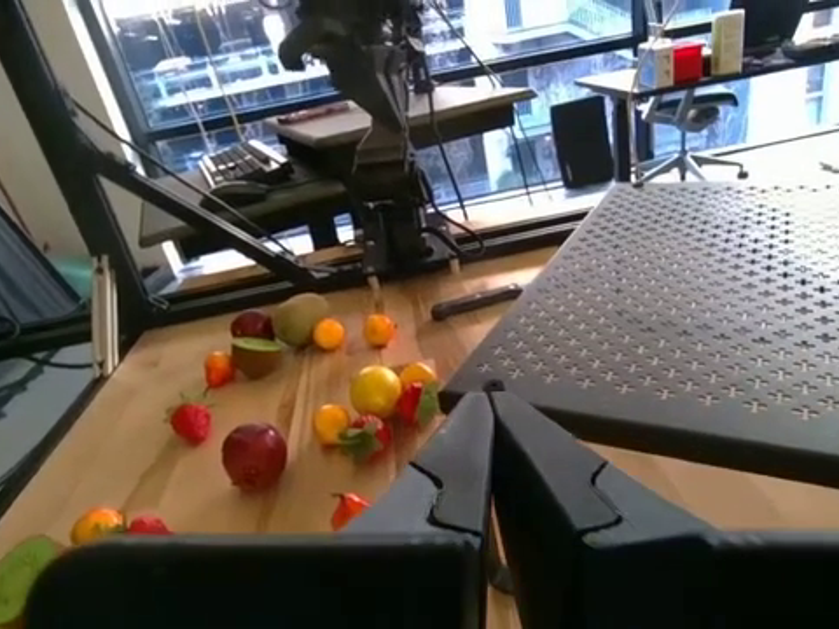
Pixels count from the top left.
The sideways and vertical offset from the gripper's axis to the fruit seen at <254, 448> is 14.9 cm to the left and 17.6 cm down.
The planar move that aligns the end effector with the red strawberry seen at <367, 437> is 6.8 cm to the left and 17.5 cm down.
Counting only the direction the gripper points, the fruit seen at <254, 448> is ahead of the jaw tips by 25.2 cm.
